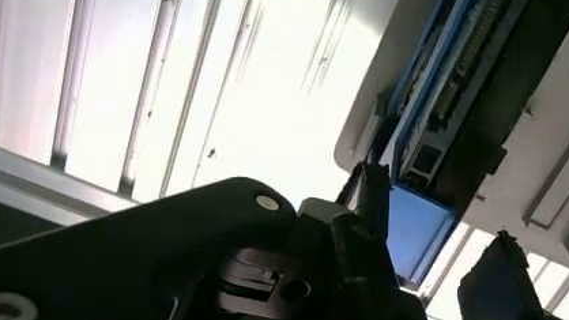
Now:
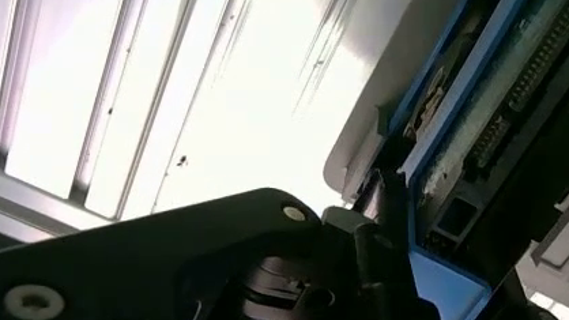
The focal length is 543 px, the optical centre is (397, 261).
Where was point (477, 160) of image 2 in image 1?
[438, 114]
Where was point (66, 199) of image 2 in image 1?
[115, 192]
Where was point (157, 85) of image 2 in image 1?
[187, 89]
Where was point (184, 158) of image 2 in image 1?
[213, 151]
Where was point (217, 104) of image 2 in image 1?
[239, 101]
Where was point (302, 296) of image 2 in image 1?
moved
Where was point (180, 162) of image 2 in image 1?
[210, 155]
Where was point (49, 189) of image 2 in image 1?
[102, 185]
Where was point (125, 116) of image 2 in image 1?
[161, 117]
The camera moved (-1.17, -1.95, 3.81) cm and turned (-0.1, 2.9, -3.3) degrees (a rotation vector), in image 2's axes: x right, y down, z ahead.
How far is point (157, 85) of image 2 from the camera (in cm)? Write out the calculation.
Same point in image 1: (187, 89)
Lens distortion: small
Corrected for the turn = (187, 89) rotated by (0.1, -2.9, 3.3) degrees = (165, 72)
Parallax in y = 72 - 85 = -13 px
Pixels from centre = 72 - 261 = -189 px
Depth = (focal length * move down - pixels from centre * move ahead) / parallax = (543 * (-1.95) - (-189) * 3.81) / (-13) = (-1058.85 - (-720.09)) / (-13) = -338.76 / (-13) = 26.1 cm
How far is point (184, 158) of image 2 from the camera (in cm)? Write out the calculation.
Same point in image 1: (213, 151)
Lens distortion: small
Corrected for the turn = (213, 151) rotated by (0.1, -2.9, 3.3) degrees = (189, 137)
Parallax in y = 137 - 158 = -21 px
Pixels from centre = 137 - 261 = -124 px
Depth = (focal length * move down - pixels from centre * move ahead) / parallax = (543 * (-1.95) - (-124) * 3.81) / (-21) = (-1058.85 - (-472.44)) / (-21) = -586.41 / (-21) = 27.9 cm
